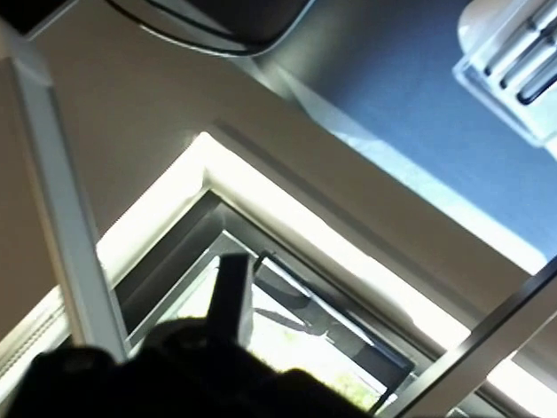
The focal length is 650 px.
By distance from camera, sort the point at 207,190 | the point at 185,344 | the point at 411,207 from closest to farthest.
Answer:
1. the point at 185,344
2. the point at 411,207
3. the point at 207,190

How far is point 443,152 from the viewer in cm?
60.3

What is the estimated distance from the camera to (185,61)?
86.4 cm

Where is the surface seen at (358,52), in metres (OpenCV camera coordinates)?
(0.071, -0.138, 0.576)

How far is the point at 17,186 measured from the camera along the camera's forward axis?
30.45 inches

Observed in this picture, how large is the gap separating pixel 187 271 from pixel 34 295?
0.233 metres

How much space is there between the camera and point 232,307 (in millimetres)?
129

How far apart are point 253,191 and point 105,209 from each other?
0.192 meters

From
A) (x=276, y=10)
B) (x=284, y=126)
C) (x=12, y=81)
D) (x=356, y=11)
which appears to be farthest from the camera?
(x=284, y=126)

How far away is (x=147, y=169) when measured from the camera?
810 millimetres

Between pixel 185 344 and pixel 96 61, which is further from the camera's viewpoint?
pixel 96 61

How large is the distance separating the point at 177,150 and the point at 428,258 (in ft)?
1.112

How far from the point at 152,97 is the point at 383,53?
38.2cm

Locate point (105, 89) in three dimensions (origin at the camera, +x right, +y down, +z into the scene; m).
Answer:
(-0.220, -0.152, 0.840)

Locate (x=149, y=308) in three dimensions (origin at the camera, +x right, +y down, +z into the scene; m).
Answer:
(-0.176, 0.136, 0.898)

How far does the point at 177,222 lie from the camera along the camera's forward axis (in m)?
0.938

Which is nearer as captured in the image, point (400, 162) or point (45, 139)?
point (45, 139)

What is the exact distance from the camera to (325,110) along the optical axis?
2.259ft

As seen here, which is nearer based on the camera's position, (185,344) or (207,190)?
(185,344)

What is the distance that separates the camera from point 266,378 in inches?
3.87

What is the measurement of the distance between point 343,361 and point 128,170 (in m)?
0.374

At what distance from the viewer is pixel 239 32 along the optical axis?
68.3 cm

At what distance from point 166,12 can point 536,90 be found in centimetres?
46.9
